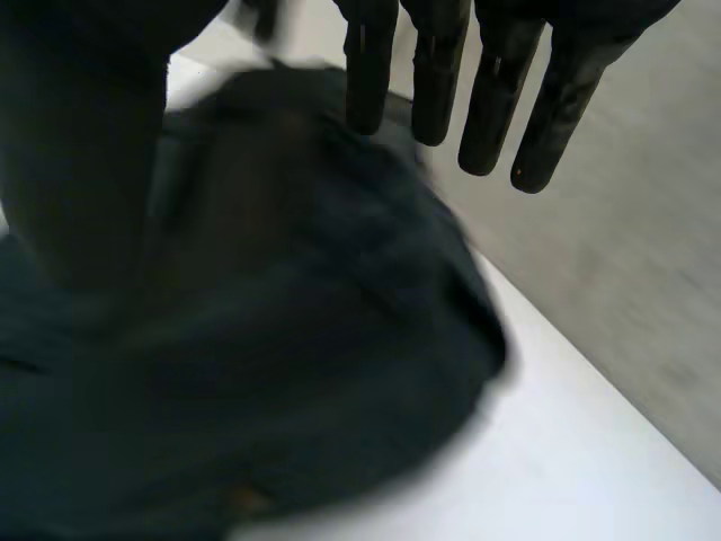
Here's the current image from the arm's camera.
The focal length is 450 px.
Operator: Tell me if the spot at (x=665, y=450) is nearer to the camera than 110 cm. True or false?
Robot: True
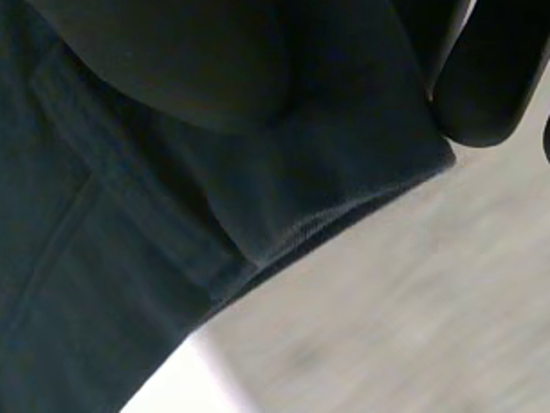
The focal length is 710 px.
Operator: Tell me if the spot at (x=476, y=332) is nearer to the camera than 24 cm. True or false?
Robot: False
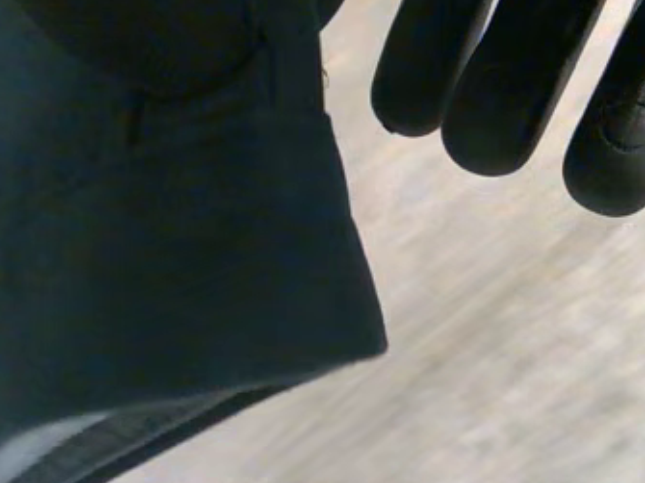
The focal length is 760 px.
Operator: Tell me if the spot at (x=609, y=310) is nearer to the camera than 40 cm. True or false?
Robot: False
